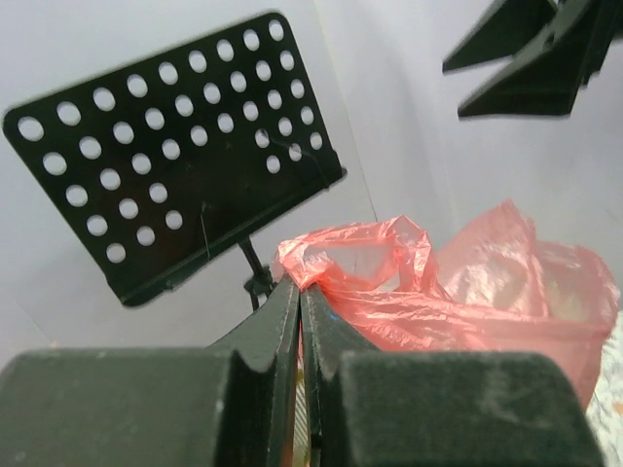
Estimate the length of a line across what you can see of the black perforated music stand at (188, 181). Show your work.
Real span ≈ 39.4 cm
Endpoints: (71, 226), (325, 131)
Span in the image = √((325 - 71)² + (226 - 131)²) = 271 px
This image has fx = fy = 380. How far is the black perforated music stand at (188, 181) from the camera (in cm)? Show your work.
Depth = focal length × real span / span in the image = 380 × 39.4 / 271 = 55.2 cm
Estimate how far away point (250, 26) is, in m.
0.53
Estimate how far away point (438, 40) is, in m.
0.72
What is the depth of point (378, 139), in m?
0.94
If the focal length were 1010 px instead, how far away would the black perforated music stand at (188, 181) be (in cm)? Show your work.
Depth = focal length × real span / span in the image = 1010 × 39.4 / 271 = 146.8 cm
